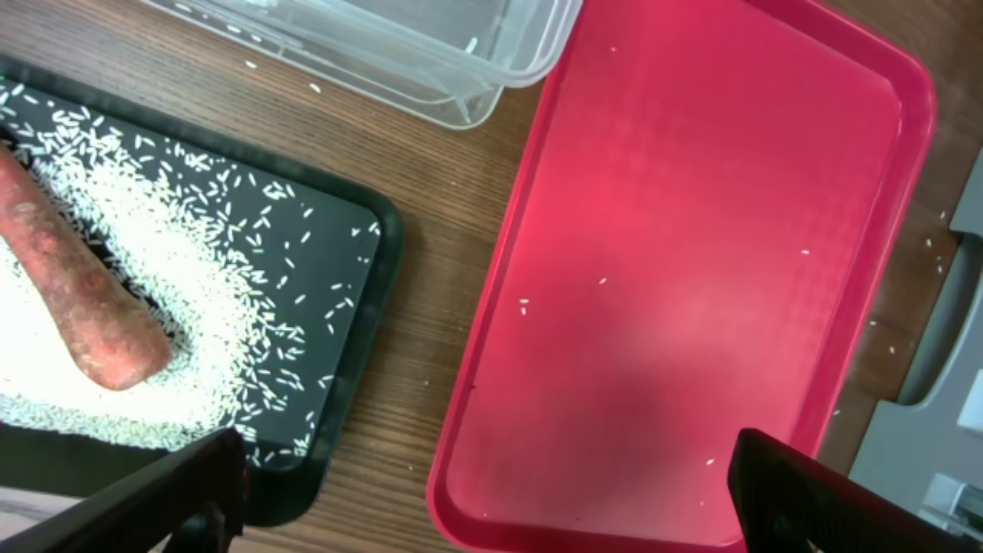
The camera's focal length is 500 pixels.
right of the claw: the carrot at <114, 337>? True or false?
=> false
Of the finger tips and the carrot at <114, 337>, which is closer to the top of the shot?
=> the carrot at <114, 337>
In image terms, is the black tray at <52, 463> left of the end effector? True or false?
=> true
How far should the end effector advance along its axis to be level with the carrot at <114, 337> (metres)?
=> about 0.123 m
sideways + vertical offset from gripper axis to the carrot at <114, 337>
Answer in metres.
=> left: 0.176 m, down: 0.054 m
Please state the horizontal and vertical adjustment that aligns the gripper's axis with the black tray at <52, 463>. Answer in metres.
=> left: 0.224 m, down: 0.123 m
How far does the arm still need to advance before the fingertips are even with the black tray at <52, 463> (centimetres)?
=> about 11.3 cm
